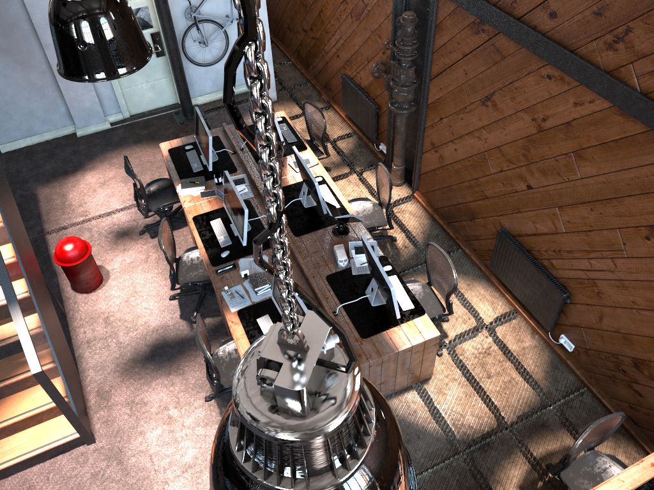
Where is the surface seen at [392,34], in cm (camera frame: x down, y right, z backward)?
(-250, 78, -671)

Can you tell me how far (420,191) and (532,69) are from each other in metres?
2.81

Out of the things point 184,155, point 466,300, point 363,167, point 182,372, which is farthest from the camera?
point 363,167

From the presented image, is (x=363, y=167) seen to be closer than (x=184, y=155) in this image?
No

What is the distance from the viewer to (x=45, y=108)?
28.0 feet

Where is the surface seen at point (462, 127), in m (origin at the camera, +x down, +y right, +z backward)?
(-1.27, 1.46, -6.10)

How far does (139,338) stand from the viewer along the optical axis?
616 cm

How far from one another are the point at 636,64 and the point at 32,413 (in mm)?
5662

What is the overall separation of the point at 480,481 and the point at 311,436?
475 centimetres

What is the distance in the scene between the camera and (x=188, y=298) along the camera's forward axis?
652cm

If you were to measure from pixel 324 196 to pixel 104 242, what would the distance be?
2924mm

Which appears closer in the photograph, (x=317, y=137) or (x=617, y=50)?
(x=617, y=50)

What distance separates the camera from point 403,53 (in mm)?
6406

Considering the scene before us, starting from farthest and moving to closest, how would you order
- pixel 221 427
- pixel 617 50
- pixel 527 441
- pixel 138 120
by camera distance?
1. pixel 138 120
2. pixel 527 441
3. pixel 617 50
4. pixel 221 427

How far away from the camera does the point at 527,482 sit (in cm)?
497

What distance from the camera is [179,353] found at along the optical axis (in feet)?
19.7

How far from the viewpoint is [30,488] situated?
5.07m

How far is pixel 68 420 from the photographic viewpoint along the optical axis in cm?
529

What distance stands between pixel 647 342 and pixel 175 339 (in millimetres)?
4537

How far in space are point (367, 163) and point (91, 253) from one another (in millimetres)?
3903

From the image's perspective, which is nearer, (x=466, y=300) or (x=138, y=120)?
(x=466, y=300)

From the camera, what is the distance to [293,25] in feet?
31.8

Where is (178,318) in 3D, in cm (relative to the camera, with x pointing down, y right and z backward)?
(82, -166, -632)
